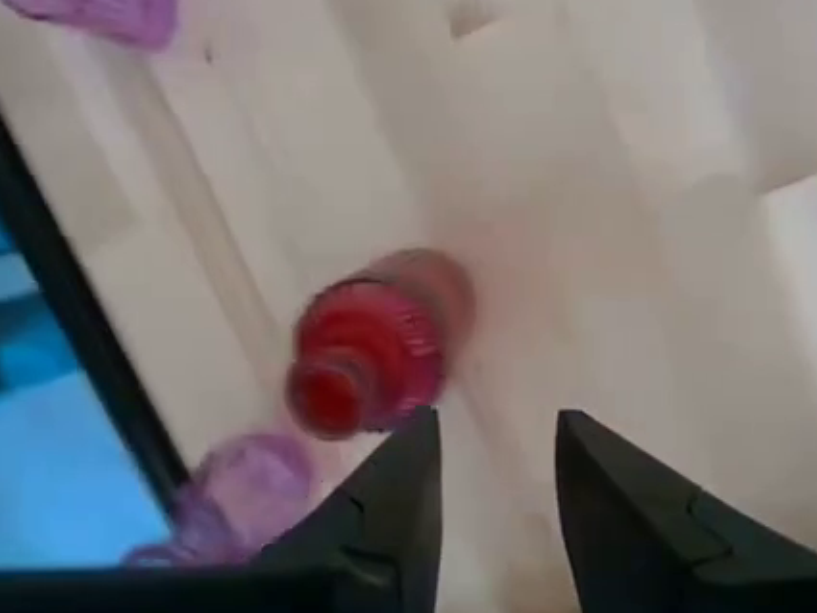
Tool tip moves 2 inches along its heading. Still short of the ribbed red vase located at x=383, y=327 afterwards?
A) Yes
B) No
A) Yes
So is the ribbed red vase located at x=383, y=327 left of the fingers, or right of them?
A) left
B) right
A) left
